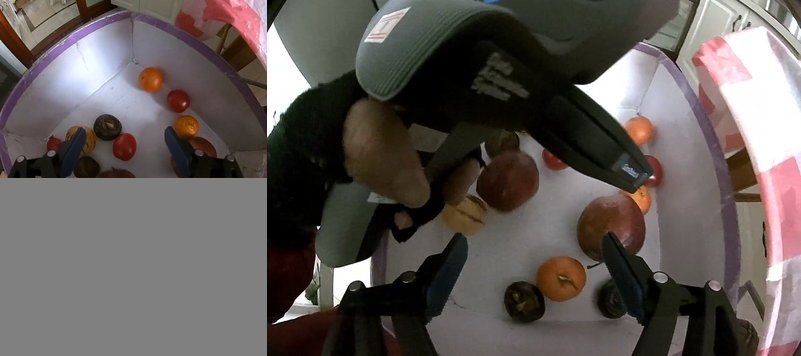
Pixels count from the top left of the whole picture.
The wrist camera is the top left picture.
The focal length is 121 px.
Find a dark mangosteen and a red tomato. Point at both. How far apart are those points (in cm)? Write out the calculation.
Dark mangosteen: at (107, 127), depth ≈ 16.0 cm
Red tomato: at (124, 146), depth ≈ 14.9 cm
Gap in the image plane ≈ 3.3 cm
Depth gap = 16.0 − 14.9 = 1.1 cm
Straight-line distance = √(gap in the image plane² + depth gap²) = √(3.3² + 1.1²) = 3.5 cm
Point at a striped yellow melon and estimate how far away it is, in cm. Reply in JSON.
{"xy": [89, 136], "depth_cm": 14.7}
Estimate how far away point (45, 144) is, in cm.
16.4
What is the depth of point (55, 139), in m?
0.16
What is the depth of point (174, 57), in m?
0.14
